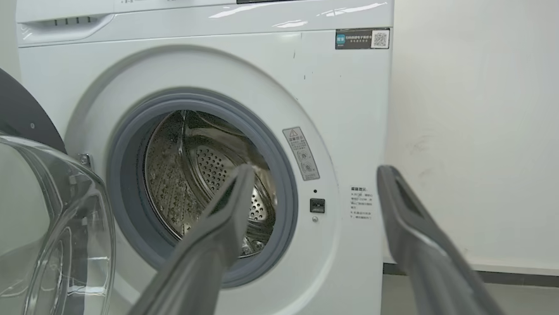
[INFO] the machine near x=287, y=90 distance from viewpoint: 16 in.
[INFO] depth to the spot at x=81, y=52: 20 in.
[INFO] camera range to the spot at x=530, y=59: 32 in.
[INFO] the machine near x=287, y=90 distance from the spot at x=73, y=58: 14 in.
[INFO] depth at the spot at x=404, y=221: 3 in.
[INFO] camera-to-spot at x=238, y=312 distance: 22 in.
